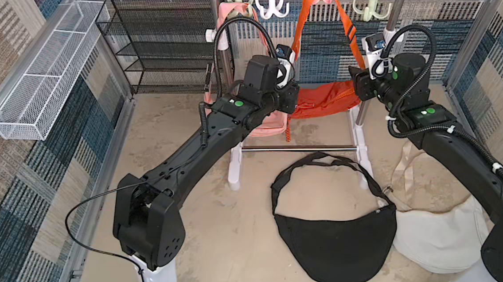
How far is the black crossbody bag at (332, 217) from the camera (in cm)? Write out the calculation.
Real size ≈ 35.7 cm
Edge pixels: (283, 168), (381, 266)
Size in the image = √((381 - 283)² + (266 - 168)²) = 139 px
Focal length ≈ 340 px
Distance = focal length × real size / size in the image = 340 × 35.7 / 139 = 87.3 cm
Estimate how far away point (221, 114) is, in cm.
59.7
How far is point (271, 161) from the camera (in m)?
1.017
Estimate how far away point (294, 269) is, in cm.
83.2
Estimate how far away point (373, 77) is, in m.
0.721
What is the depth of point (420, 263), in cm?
81.8
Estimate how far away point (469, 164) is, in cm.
52.3
